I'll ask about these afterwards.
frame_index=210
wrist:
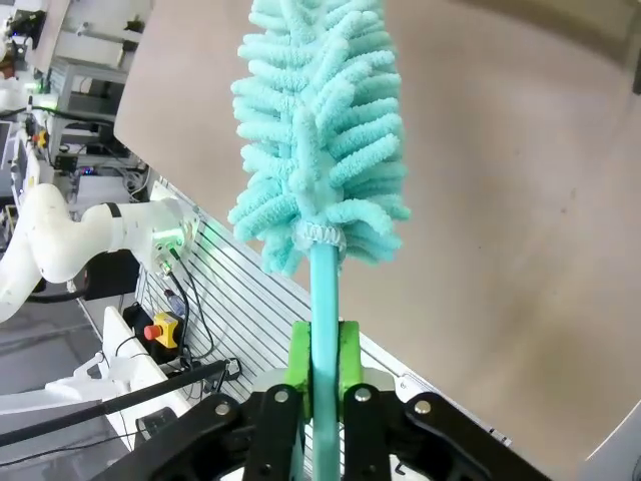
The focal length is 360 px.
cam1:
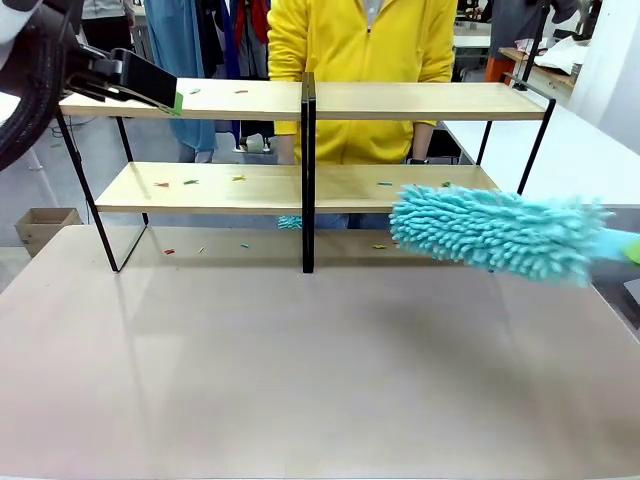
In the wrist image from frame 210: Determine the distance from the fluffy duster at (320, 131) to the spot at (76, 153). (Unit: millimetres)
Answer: The estimated distance from the spot at (76, 153) to the fluffy duster at (320, 131) is 2480 mm.
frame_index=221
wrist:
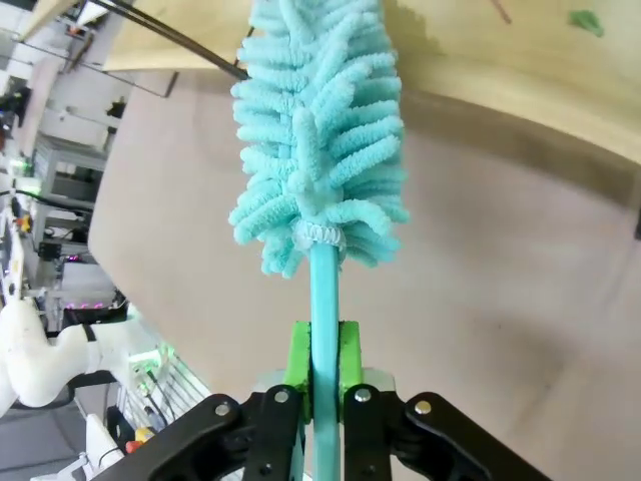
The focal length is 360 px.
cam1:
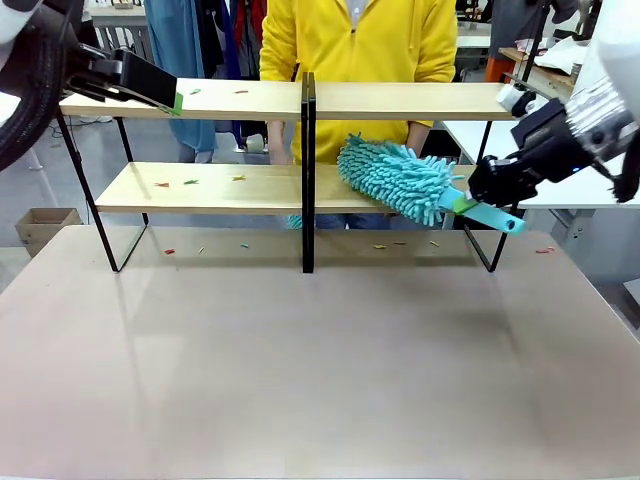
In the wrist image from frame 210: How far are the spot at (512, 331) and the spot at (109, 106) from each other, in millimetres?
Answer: In the real scene, the spot at (512, 331) and the spot at (109, 106) are separated by 2706 mm, point to point.
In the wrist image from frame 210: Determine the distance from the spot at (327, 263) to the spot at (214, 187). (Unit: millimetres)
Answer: Measured in 3D, the distance from the spot at (327, 263) to the spot at (214, 187) is 535 mm.
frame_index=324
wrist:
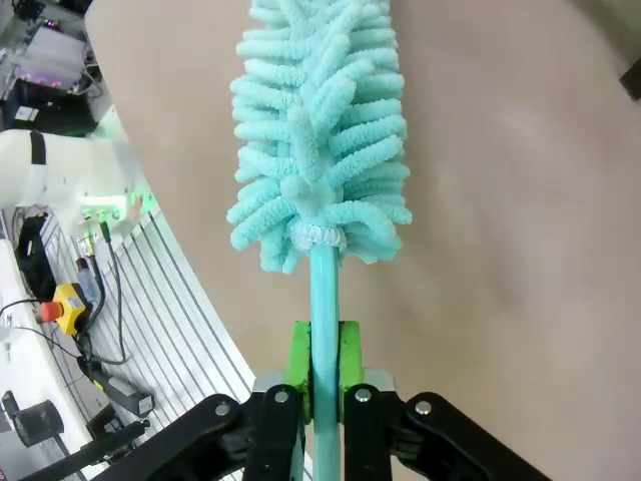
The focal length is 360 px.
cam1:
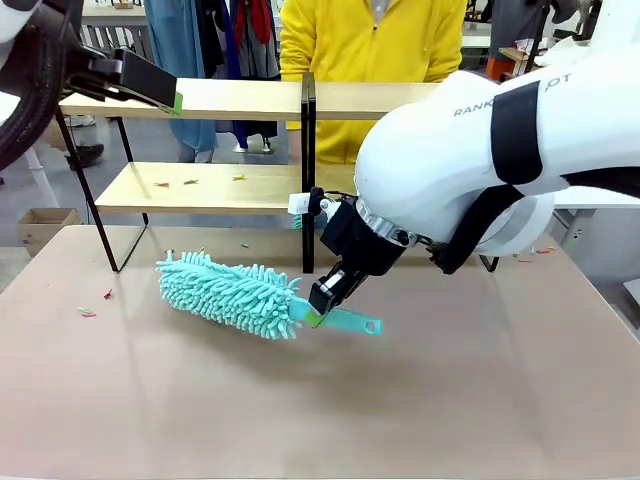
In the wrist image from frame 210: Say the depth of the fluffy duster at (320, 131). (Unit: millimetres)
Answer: The distance from the camera to the fluffy duster at (320, 131) is 115 mm.
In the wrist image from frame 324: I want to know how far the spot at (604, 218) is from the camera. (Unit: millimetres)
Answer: The spot at (604, 218) appears at a camera distance of 216 mm.
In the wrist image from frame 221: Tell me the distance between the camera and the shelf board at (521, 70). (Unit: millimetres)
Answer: The photo places the shelf board at (521, 70) at a depth of 186 mm.
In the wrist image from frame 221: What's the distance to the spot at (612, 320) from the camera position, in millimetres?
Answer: The spot at (612, 320) lies at roughly 264 mm from the camera.
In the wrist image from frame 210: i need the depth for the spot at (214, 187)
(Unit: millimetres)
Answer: The range from the camera to the spot at (214, 187) is 612 mm.
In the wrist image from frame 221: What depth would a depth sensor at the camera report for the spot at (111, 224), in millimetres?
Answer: Along the camera's viewing axis, the spot at (111, 224) is 740 mm out.
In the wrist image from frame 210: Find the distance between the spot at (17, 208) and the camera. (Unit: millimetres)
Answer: From where the picture was taken, the spot at (17, 208) is about 2019 mm away.
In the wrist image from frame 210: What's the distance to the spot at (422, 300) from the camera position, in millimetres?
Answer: The estimated depth of the spot at (422, 300) from the camera is 429 mm.
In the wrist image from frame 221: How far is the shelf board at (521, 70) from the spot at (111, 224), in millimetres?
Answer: Taking depth into account, the shelf board at (521, 70) and the spot at (111, 224) are 827 mm apart.
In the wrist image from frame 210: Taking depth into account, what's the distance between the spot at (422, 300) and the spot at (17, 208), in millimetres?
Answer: The distance of the spot at (422, 300) from the spot at (17, 208) is about 2899 mm.
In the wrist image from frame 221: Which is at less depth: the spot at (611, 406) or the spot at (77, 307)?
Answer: Looking at the spot at (611, 406) and the spot at (77, 307), the camera sits closer to the spot at (611, 406).
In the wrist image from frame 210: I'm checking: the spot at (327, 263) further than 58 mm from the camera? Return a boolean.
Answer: True
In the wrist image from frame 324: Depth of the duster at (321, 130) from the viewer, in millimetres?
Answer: The duster at (321, 130) has a depth from the camera of 112 mm.
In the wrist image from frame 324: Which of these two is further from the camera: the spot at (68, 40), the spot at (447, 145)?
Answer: Comparing the spot at (68, 40) with the spot at (447, 145), the object at greater depth is the spot at (68, 40).
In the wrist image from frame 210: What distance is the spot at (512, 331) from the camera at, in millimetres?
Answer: The camera is separated from the spot at (512, 331) by 370 mm.
